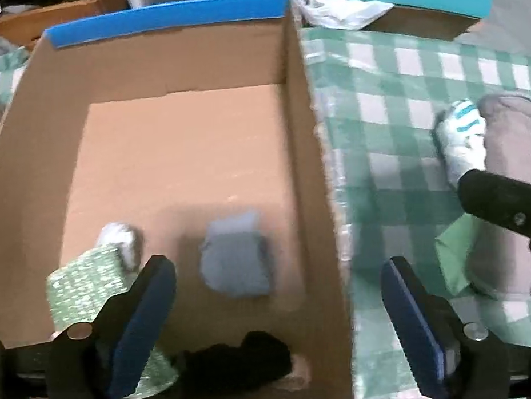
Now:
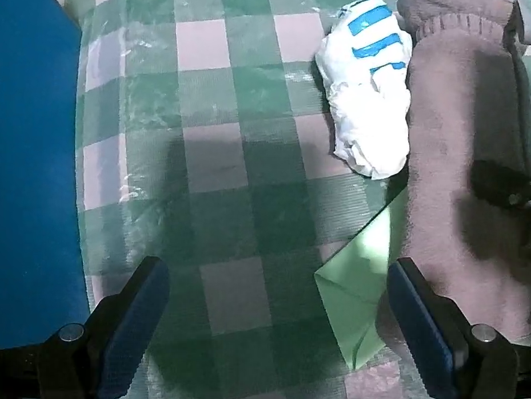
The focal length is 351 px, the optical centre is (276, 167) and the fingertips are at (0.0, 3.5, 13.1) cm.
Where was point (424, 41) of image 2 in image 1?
[495, 124]
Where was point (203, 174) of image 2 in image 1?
[380, 179]
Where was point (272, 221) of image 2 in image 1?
[413, 209]
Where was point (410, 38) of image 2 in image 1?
[485, 121]
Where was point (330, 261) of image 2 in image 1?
[442, 233]
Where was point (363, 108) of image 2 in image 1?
[462, 157]
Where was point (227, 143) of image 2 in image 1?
[391, 165]
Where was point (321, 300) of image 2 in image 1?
[437, 254]
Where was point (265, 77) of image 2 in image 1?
[405, 133]
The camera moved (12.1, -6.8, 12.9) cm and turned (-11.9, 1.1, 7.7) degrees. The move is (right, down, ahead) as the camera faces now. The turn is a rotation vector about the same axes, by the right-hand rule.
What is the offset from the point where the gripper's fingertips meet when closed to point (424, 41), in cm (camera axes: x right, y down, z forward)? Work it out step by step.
In image 1: (495, 124)
Lens distortion: too large to triangulate
Estimated depth ≈ 16.8 cm
Right of the camera ≈ 8.0 cm
Down from the camera ≈ -6.8 cm
Offset = (right, down, depth) - fingertips = (8.0, -6.8, 16.8) - (0.0, 3.5, 13.1) = (8.0, -10.3, 3.7) cm
Between the fingers? no
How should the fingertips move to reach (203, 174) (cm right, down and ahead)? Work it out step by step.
In image 1: (380, 179)
Lens distortion: small
Corrected for the turn = (380, 179) rotated by (11.9, -1.1, -7.7) degrees = (370, 92)
Disparity in x = 370 - 203 = 167 px
Pixels from centre = 370 - 276 = 94 px
Depth = (focal length × move right - pixels from centre × move ahead) / disparity = (351 × 12.1 - 94 × 12.9) / 167 = (4247.1 - 1212.6) / 167 = 3034.5 / 167 = 18.2 cm
Right of the camera = (x - centre x) × depth / focal length = (203 - 276) × 18.2 / 351 = -3.8 cm
Down from the camera = (y - centre y) × depth / focal length = (174 - 167) × 18.2 / 351 = 0.4 cm
Offset = (right, down, depth) - fingertips = (-3.8, 0.4, 18.2) - (0.0, 3.5, 13.1) = (-3.8, -3.1, 5.1) cm
Between the fingers? no
